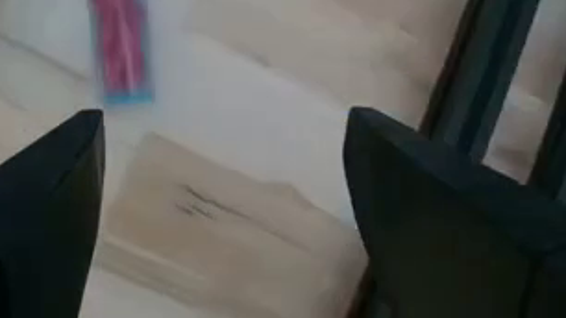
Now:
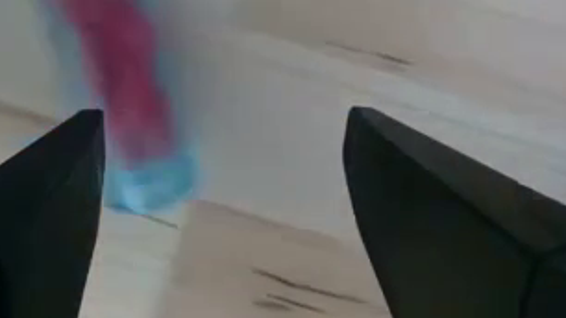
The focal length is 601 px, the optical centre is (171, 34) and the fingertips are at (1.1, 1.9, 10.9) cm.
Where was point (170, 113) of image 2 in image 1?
[146, 70]
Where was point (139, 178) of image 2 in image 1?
[124, 98]
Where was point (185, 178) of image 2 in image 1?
[148, 108]
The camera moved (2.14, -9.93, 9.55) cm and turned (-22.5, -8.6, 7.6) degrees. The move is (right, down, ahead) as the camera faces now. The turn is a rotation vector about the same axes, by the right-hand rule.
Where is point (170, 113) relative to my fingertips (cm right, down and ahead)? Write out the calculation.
Match in image 1: (146, 70)
Lens distortion: small
With the camera's turn undone = (146, 70) rotated by (22.5, 8.6, -7.6) degrees = (227, -177)
Parallax in y = -177 - 113 = -290 px
Pixels from centre = -177 - 34 = -211 px
Depth = (focal length × move down - pixels from centre × move ahead) / parallax = (601 × (-9.93) - (-211) × 9.55) / (-290) = (-5967.93 - (-2015.05)) / (-290) = -3952.88 / (-290) = 13.6 cm
Right of the camera = (x - centre x) × depth / focal length = (170 - 171) × 13.6 / 601 = 0.0 cm
Down from the camera = (y - centre y) × depth / focal length = (113 - 34) × 13.6 / 601 = 1.8 cm
Offset = (right, down, depth) - fingertips = (0.0, 1.8, 13.6) - (1.1, 1.9, 10.9) = (-1.1, -0.1, 2.7) cm
Between the fingers? no
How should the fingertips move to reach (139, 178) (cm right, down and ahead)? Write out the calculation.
Match in image 1: (124, 98)
Lens distortion: small
With the camera's turn undone = (124, 98) rotated by (22.5, 8.6, -7.6) degrees = (208, -143)
Parallax in y = -143 - 178 = -321 px
Pixels from centre = -143 - 34 = -177 px
Depth = (focal length × move down - pixels from centre × move ahead) / parallax = (601 × (-9.93) - (-177) × 9.55) / (-321) = (-5967.93 - (-1690.35)) / (-321) = -4277.58 / (-321) = 13.3 cm
Right of the camera = (x - centre x) × depth / focal length = (139 - 171) × 13.3 / 601 = -0.7 cm
Down from the camera = (y - centre y) × depth / focal length = (178 - 34) × 13.3 / 601 = 3.2 cm
Offset = (right, down, depth) - fingertips = (-0.7, 3.2, 13.3) - (1.1, 1.9, 10.9) = (-1.8, 1.3, 2.4) cm
Between the fingers? no
